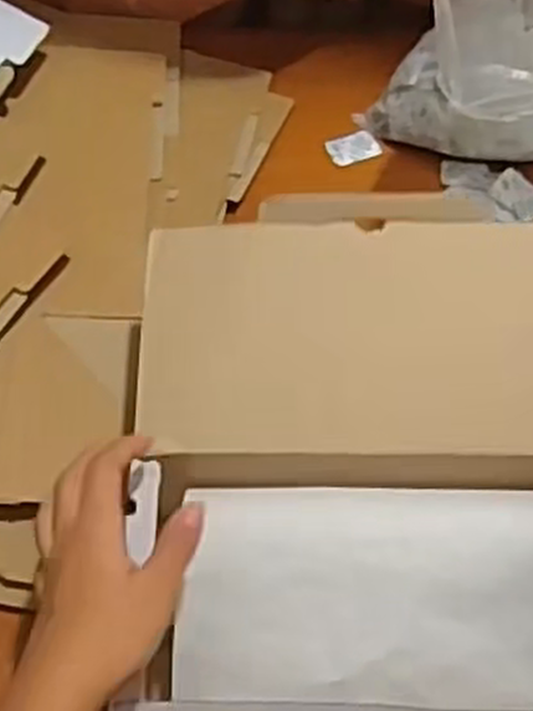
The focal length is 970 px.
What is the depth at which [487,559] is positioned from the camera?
54.4cm

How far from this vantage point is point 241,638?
54.5 cm

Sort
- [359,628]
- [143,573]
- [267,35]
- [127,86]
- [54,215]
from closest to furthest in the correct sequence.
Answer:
[143,573] < [359,628] < [54,215] < [127,86] < [267,35]

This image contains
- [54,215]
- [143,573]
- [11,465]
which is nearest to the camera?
[143,573]

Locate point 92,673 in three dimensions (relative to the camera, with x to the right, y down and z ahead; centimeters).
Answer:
(-7.5, 13.5, 42.8)

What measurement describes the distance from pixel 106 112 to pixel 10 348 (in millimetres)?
221

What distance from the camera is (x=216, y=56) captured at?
2.803ft

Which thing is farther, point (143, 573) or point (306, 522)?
point (306, 522)

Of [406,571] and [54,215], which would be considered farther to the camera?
[54,215]

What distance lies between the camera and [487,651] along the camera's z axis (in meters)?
0.539

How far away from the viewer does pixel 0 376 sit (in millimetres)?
651

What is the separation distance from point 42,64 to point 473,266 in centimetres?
39.7

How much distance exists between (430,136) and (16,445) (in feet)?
1.329

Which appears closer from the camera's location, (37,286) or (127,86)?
(37,286)

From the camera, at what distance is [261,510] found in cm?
55.5

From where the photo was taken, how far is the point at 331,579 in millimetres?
548

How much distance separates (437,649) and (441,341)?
0.584 ft

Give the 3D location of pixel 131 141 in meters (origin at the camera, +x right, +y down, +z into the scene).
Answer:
(-0.108, -0.171, 0.759)

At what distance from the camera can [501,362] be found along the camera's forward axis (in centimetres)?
59.4

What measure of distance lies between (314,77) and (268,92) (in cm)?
5.0

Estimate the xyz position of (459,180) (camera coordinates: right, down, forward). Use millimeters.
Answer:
(158, -144, 787)

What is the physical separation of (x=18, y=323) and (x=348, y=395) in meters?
0.237

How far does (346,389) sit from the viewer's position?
592mm
